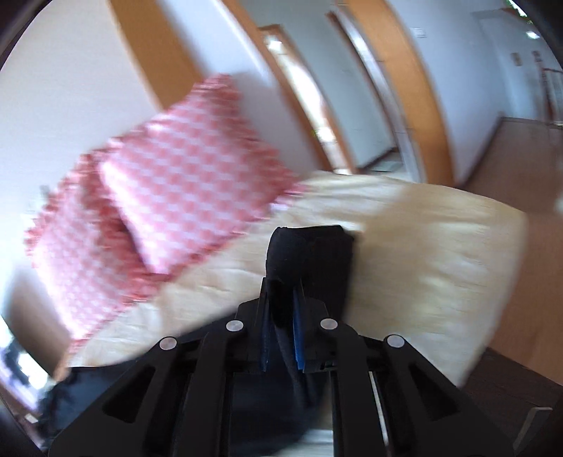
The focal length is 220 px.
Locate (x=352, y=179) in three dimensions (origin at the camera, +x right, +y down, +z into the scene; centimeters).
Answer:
(14.2, -10.0, 41.1)

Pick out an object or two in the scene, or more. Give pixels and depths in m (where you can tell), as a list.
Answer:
- pants (310, 253)
- yellow bedcover (422, 246): 0.195 m

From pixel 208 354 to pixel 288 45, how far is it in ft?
7.809

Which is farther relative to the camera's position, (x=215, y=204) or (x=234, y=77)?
(x=234, y=77)

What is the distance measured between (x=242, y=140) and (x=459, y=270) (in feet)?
1.624

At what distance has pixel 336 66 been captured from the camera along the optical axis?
1.986 metres

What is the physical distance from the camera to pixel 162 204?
1.399 feet

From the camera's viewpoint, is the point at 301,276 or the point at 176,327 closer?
the point at 301,276

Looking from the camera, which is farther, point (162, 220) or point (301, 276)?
point (162, 220)

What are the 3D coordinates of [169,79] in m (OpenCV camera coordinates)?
(-0.340, -0.454, 0.477)

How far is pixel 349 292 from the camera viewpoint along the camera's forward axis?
0.201 meters

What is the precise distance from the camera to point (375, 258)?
0.220 meters

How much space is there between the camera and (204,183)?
1.448 feet

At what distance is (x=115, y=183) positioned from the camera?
424 millimetres

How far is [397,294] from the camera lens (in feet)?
0.556

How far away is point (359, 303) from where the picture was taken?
0.184 m

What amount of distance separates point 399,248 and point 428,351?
12.5 centimetres
